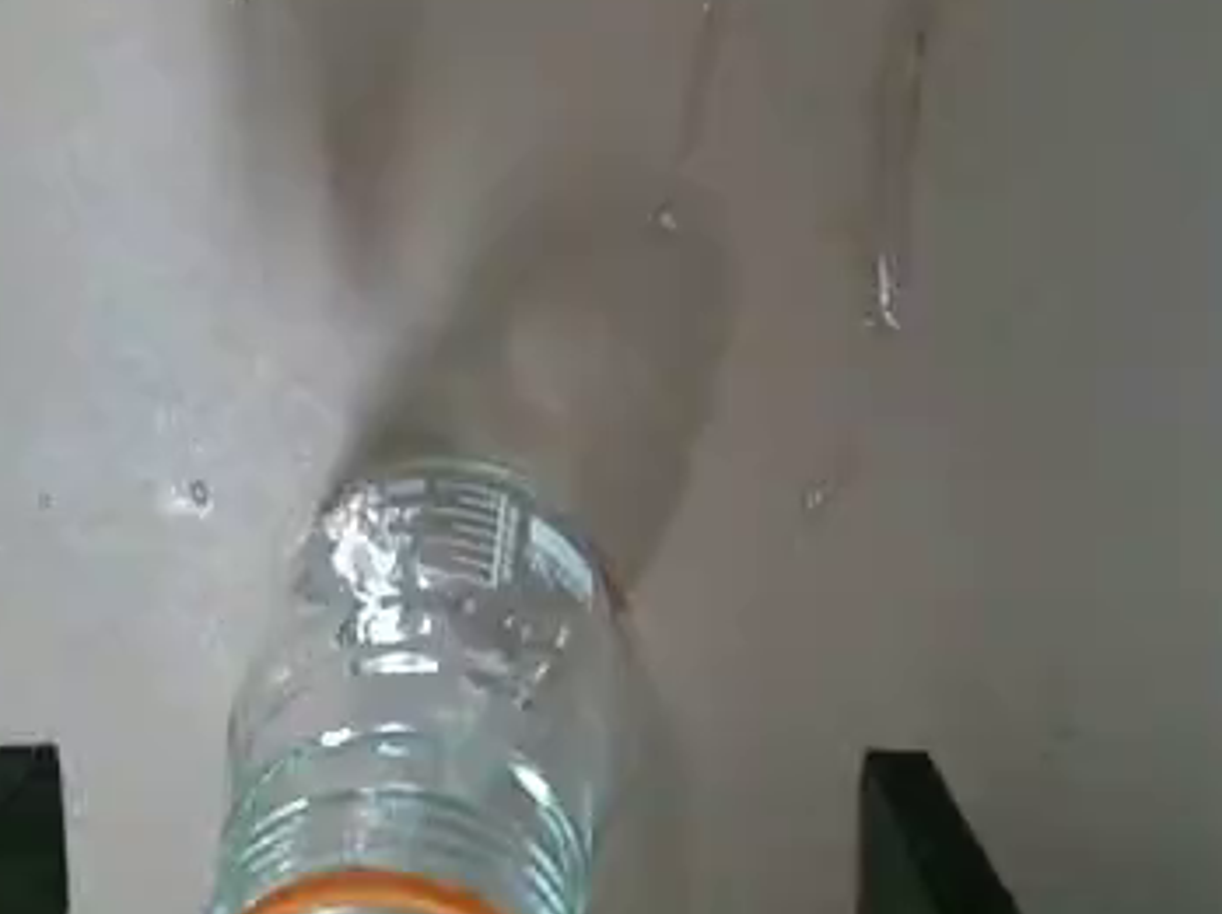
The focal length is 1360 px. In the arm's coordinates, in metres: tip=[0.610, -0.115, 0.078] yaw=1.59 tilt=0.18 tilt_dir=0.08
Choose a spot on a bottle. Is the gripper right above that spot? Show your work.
Bottle: at (414, 873)
Going straight down, the gripper lands at: (494, 496)
Gap right in the picture ≈ -0.006 m
Gap up in the picture ≈ -0.007 m
Picture right, in the arm's axes = (cos(yaw), sin(yaw)) = (cos(1.59), sin(1.59)) = (-0.019, 1.000)
Picture up, in the arm's axes = (-sin(yaw), cos(yaw)) = (-1.000, -0.019)
Move = gap right · picture right + gap up · picture up = -0.006 · (-0.019, 1.000) + (-0.007) · (-1.000, -0.019) = (0.007, -0.006) m
Target = tip + move = (0.610, -0.115) + (0.007, -0.006) = (0.617, -0.121) m
Distance to move = √(0.007² + (-0.006)²) = 0.009 m
Lined up (within 0.02 m)? 0.009 < 0.02, so yes
